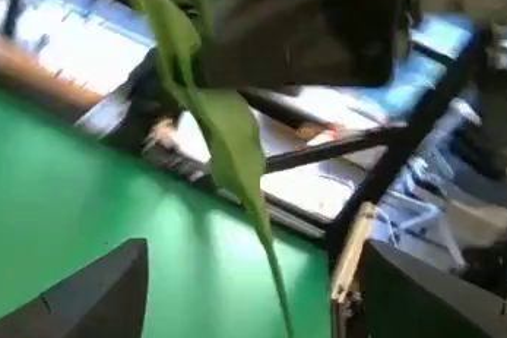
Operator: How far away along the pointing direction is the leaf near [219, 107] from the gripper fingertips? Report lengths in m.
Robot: 0.058 metres
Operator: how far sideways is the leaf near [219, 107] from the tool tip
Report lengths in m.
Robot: 0.006 metres left
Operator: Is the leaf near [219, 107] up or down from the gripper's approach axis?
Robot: up
